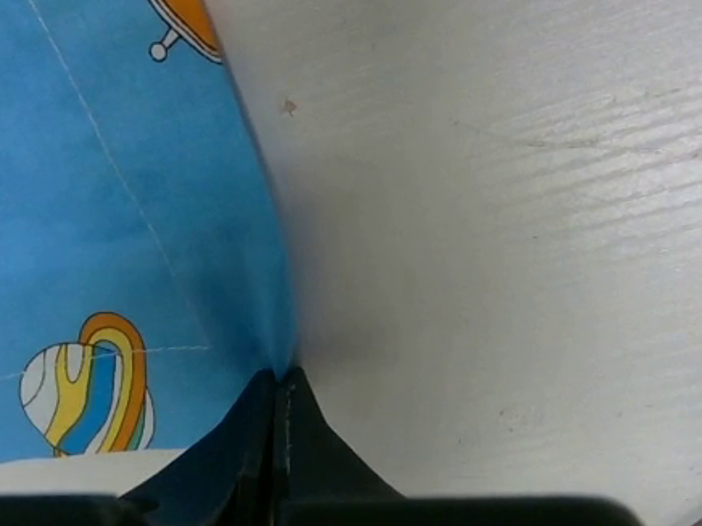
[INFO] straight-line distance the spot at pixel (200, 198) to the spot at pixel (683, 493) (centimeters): 13
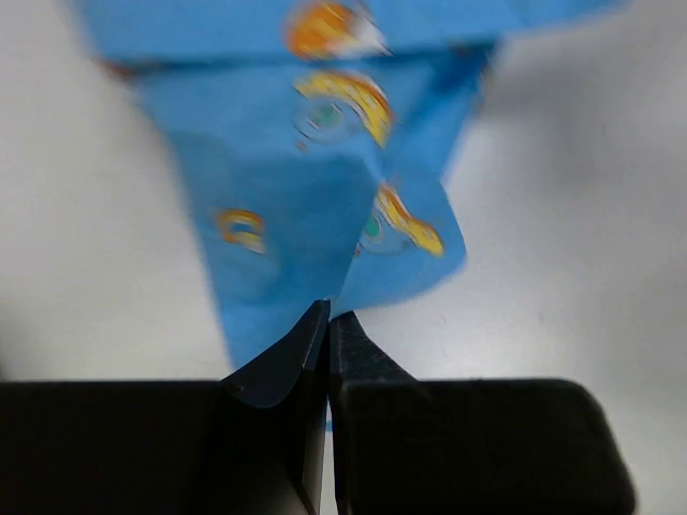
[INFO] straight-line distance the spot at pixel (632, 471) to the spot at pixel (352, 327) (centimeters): 30
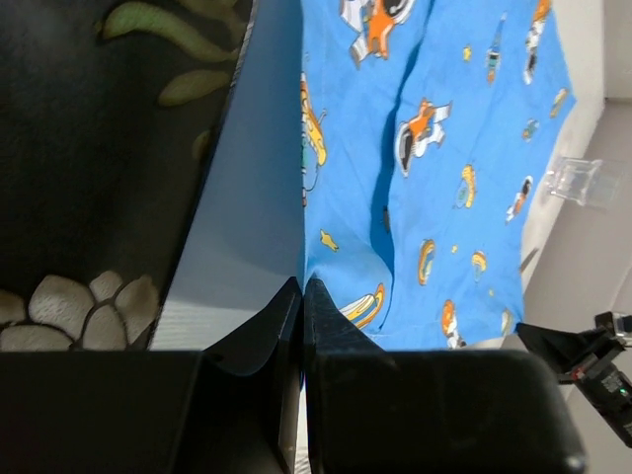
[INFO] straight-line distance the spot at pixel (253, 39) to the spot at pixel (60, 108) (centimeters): 8
